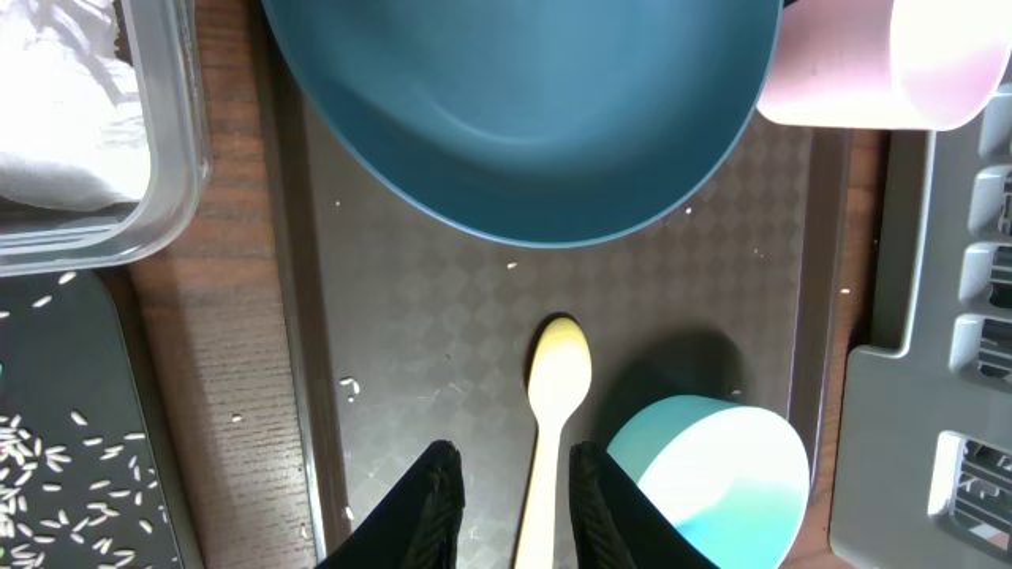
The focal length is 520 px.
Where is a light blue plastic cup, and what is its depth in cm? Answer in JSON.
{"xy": [712, 455], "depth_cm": 30.6}
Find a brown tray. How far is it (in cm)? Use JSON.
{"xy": [419, 302], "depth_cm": 23.1}
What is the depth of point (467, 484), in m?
0.255
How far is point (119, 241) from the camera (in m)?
0.107
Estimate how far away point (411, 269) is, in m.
0.227
